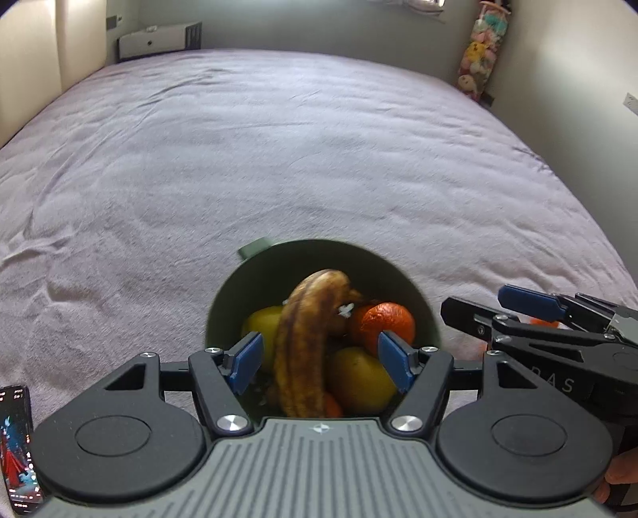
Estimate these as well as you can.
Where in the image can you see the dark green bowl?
(278, 262)
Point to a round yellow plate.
not in view
